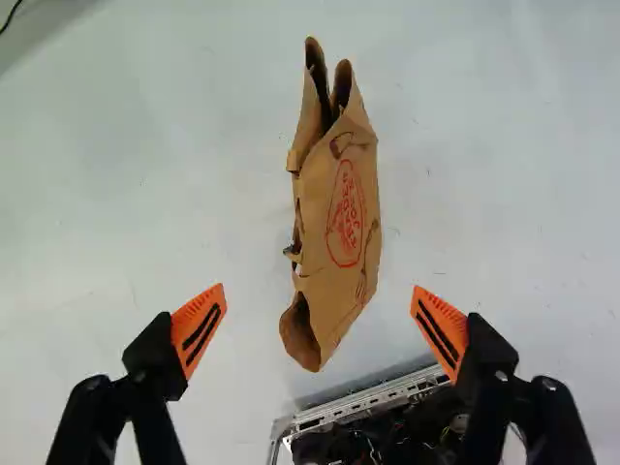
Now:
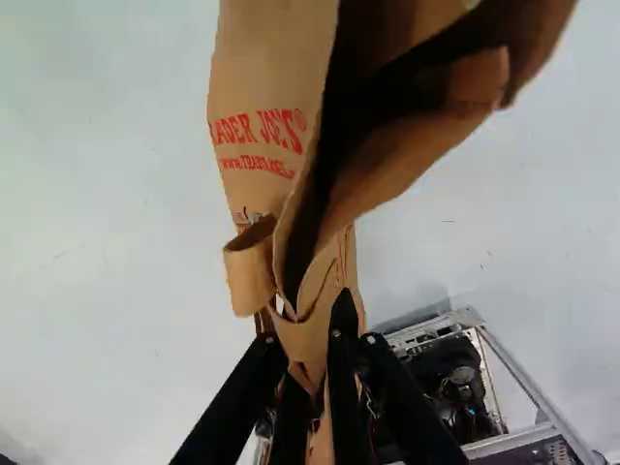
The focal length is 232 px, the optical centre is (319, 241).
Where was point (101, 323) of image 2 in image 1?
[115, 360]
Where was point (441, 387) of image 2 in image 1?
[442, 435]
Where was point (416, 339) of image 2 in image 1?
[417, 386]
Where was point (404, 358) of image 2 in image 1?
[406, 406]
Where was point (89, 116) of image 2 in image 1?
[145, 180]
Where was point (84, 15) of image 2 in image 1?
[154, 108]
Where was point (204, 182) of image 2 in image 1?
[232, 235]
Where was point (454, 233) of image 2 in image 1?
[446, 284]
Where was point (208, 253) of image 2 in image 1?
[227, 295]
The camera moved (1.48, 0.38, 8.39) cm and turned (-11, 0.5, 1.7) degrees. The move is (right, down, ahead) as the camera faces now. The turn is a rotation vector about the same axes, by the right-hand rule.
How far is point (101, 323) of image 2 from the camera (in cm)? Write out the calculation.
Match in image 1: (115, 360)
Lens distortion: small
Corrected for the turn = (115, 360) rotated by (11, -0.5, -1.7) degrees = (130, 314)
Disparity in x = 130 − 101 = 29 px
Pixels from centre = 130 − 319 = -189 px
Depth = (focal length × move right − pixels from centre × move ahead) ÷ disparity = (232 × 1.48 − (-189) × 8.39) ÷ 29 = (343.36 − (-1585.71)) ÷ 29 = 1929.07 ÷ 29 = 66.5 cm
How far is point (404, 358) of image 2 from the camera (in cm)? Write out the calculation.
Match in image 1: (406, 406)
Lens distortion: small
Corrected for the turn = (406, 406) rotated by (11, -0.5, -1.7) degrees = (399, 344)
Disparity in y = 344 − 358 = -14 px
Pixels from centre = 344 − 241 = 103 px
Depth = (focal length × move down − pixels from centre × move ahead) ÷ disparity = (232 × 0.38 − 103 × 8.39) ÷ (-14) = (88.16 − 864.17) ÷ (-14) = -776.01 ÷ (-14) = 55.4 cm
